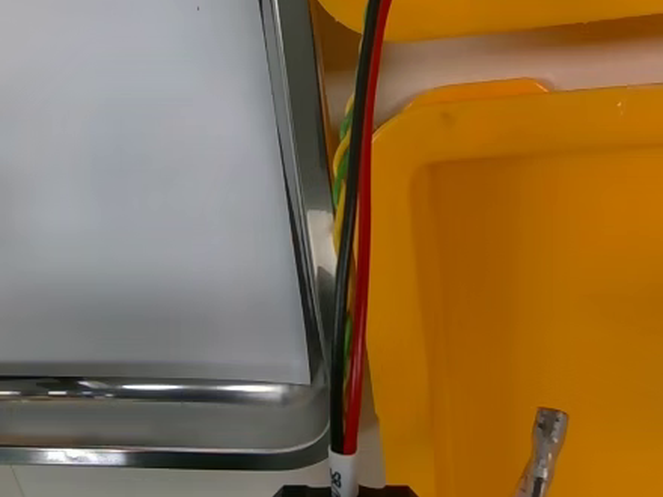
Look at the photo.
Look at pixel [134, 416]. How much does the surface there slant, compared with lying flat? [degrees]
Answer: 71 degrees
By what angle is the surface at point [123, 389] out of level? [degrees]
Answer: 37 degrees
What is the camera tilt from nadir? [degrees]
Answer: 26 degrees
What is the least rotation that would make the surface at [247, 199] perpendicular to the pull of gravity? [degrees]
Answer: 0 degrees
